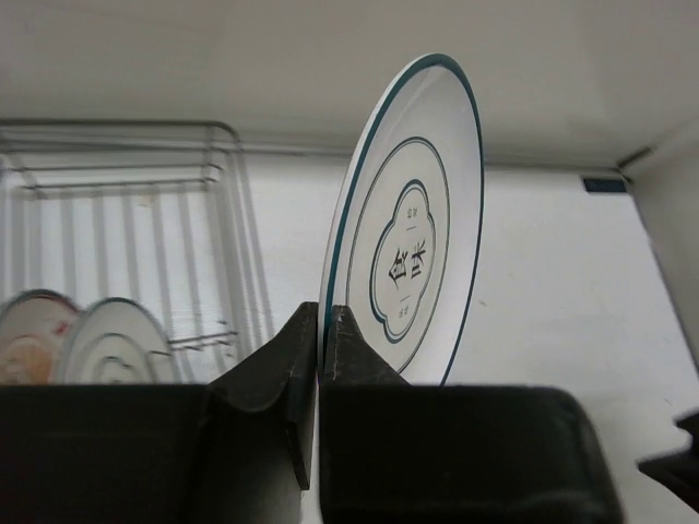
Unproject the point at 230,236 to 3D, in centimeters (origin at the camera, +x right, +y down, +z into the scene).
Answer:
(-13.6, -3.7, 53.1)

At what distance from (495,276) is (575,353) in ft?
0.55

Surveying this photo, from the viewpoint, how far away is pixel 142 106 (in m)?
0.48

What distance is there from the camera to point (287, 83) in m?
0.48

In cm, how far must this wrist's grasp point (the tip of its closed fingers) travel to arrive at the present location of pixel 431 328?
12.3

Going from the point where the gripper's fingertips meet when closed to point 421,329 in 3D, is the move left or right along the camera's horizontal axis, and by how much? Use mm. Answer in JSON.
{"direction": "right", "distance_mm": 51}

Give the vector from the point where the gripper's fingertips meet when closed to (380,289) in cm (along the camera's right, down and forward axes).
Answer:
(2.3, -0.6, 4.1)

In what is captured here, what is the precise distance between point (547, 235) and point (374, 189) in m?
0.63

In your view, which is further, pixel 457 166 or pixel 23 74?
pixel 23 74

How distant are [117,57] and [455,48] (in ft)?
1.16

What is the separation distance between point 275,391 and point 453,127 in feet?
0.58

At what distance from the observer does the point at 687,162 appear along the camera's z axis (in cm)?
76.4

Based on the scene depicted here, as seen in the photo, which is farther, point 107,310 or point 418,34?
point 418,34

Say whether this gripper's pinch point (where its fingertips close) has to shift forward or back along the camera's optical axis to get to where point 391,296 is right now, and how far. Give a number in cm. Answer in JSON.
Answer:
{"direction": "forward", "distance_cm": 5.2}

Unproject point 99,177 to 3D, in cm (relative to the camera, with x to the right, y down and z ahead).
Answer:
(-28.5, -10.5, 50.2)

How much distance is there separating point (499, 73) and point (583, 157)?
0.35 meters

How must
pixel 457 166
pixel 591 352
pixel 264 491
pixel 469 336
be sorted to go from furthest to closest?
1. pixel 591 352
2. pixel 469 336
3. pixel 457 166
4. pixel 264 491

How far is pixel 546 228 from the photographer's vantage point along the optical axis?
2.305 feet

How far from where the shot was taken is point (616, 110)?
25.19 inches

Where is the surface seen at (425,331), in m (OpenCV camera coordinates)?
(0.049, 0.038, 0.250)

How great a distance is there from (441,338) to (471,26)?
35.4 centimetres

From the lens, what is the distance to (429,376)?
25.8 centimetres

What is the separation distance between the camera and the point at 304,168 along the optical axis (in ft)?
1.94

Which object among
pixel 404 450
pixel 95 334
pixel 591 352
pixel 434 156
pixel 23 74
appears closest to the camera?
pixel 404 450

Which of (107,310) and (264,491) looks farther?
(107,310)

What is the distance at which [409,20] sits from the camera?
425 mm

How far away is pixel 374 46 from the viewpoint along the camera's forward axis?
0.45 metres
